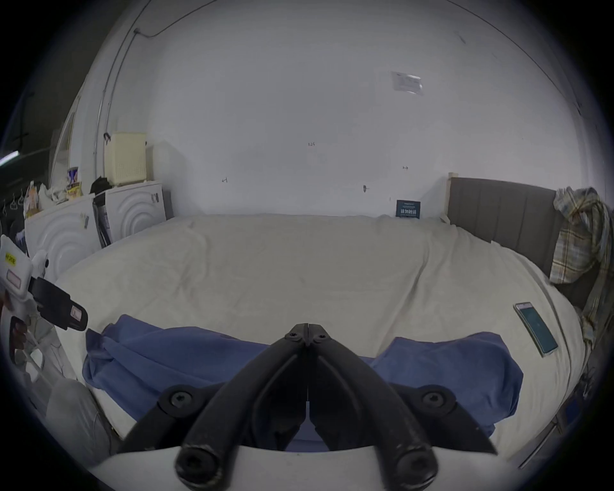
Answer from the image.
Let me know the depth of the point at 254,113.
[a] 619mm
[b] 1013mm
b
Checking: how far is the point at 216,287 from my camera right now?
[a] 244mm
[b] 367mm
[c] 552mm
b
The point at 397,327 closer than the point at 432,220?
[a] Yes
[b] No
a
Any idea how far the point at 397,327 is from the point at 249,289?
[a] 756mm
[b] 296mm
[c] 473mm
b
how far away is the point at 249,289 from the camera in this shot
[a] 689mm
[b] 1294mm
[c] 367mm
c
